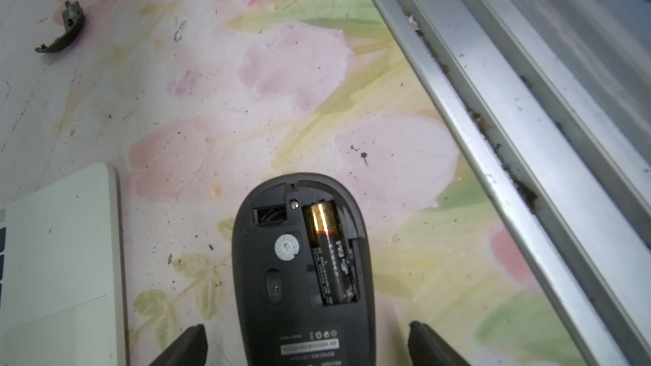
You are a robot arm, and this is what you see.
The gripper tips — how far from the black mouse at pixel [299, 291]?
1.7 centimeters

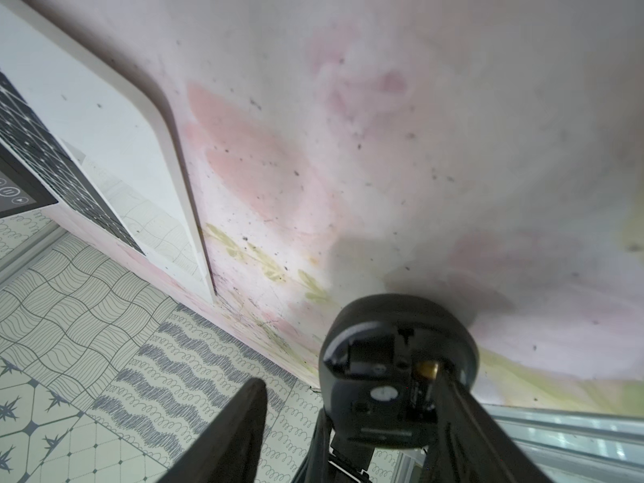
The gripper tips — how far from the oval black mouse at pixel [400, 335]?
2.6 centimeters

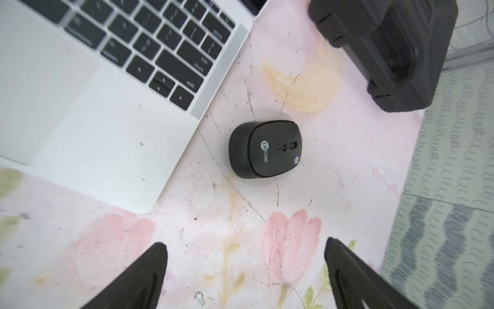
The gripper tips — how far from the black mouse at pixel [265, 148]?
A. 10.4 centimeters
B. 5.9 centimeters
A

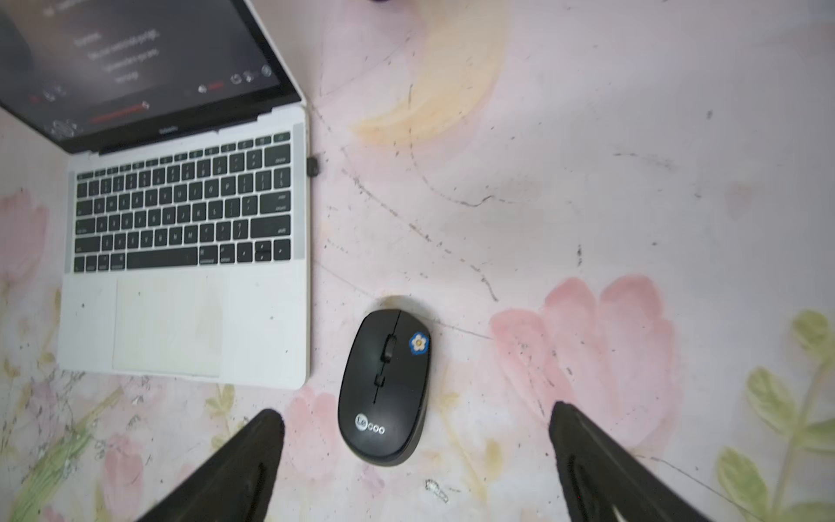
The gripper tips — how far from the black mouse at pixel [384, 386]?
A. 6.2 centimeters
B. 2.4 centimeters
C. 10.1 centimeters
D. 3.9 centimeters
C

